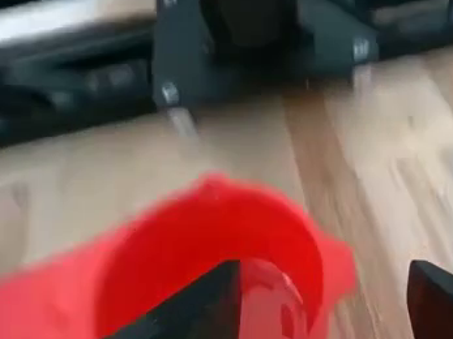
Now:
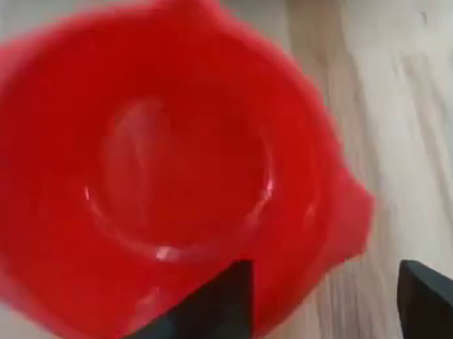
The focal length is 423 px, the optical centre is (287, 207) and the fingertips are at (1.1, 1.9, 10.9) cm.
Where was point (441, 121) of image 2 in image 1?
[440, 214]
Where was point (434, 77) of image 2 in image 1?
[427, 174]
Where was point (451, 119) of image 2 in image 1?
[447, 209]
